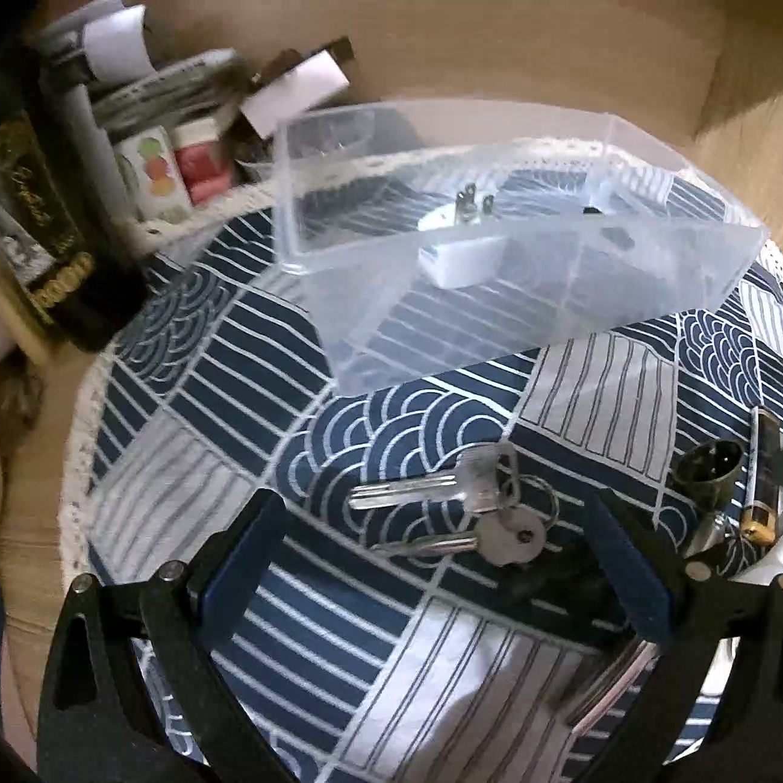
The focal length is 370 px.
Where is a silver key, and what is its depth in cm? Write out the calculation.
Pixel: (470, 482)
Edge pixels: (373, 508), (517, 468)
Apparent size = √((517 − 373)² + (508 − 468)²) = 149 px
True size ≈ 5.3 cm
Depth = focal length × true size ÷ apparent size = 370 × 5.3 ÷ 149 = 13.2 cm
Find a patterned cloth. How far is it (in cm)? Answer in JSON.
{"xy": [373, 667], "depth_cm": 9.2}
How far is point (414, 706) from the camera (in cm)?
8.5
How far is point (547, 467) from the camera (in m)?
0.135
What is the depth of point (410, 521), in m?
0.120
